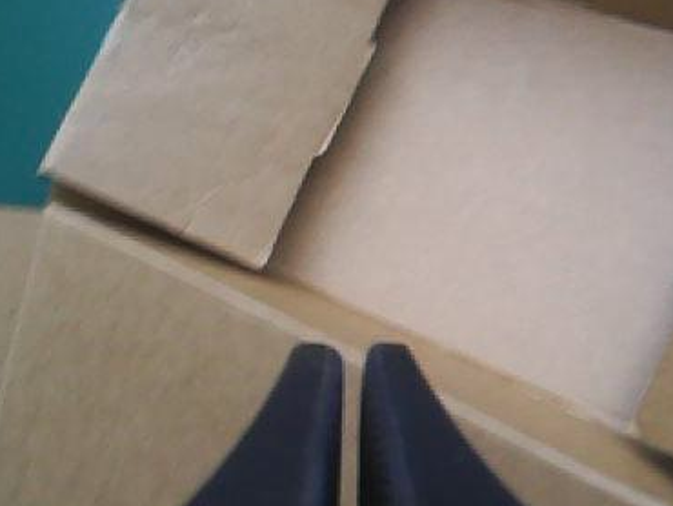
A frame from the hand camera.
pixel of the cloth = Not found
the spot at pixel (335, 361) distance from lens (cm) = 11.4
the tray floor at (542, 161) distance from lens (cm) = 33.8
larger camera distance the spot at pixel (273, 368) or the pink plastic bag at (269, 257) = No pink plastic bag visible
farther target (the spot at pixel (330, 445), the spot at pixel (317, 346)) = spot at pixel (317, 346)
